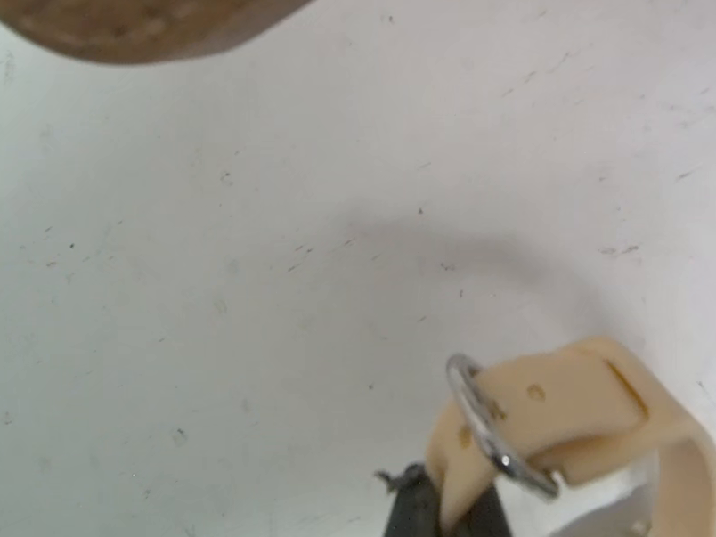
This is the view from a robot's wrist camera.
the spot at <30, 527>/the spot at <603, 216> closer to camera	the spot at <603, 216>
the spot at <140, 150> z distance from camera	7in
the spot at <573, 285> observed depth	5in
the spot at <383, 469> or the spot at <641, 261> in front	the spot at <641, 261>
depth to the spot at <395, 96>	5in
